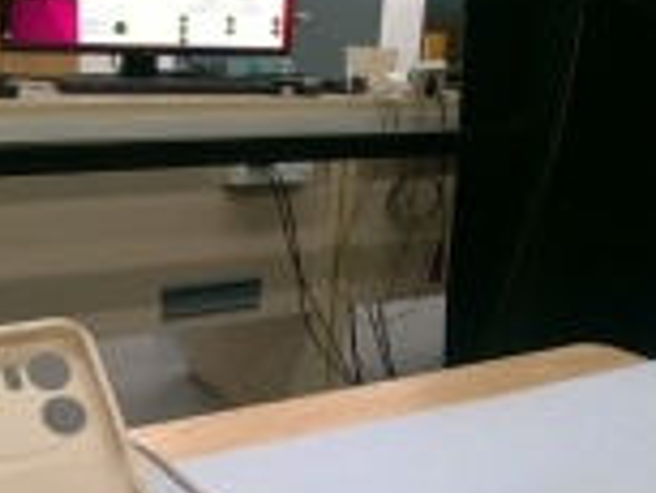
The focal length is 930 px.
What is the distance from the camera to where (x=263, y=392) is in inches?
83.46

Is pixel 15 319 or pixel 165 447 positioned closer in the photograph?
pixel 165 447

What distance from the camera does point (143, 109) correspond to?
1587 millimetres

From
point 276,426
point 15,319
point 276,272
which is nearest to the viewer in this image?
point 276,426

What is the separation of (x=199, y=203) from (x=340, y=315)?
1.396 ft

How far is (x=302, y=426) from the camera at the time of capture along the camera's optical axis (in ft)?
2.08

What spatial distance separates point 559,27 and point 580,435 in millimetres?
1156

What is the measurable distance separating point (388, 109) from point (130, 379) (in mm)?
959

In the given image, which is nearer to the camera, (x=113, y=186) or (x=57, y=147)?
(x=57, y=147)

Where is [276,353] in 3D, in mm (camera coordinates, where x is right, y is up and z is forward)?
(-118, -239, 2063)

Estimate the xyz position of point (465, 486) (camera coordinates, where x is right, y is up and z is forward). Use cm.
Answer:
(7.4, -13.2, 51.5)

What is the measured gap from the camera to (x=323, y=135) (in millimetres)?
1431

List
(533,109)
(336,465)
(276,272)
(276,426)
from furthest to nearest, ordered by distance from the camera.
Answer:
1. (276,272)
2. (533,109)
3. (276,426)
4. (336,465)

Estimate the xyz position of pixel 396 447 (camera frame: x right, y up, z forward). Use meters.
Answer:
(0.040, -0.121, 0.558)

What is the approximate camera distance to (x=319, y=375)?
195.9cm

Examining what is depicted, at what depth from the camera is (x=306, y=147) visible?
1.42 metres

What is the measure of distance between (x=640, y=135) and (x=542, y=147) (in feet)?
0.63

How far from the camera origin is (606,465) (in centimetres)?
56.1

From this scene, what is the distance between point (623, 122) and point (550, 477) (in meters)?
1.27

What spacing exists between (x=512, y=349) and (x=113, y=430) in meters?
1.44

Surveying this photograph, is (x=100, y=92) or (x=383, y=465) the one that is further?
(x=100, y=92)

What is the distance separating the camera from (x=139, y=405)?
2.17 meters

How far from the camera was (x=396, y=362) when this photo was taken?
207.1 centimetres
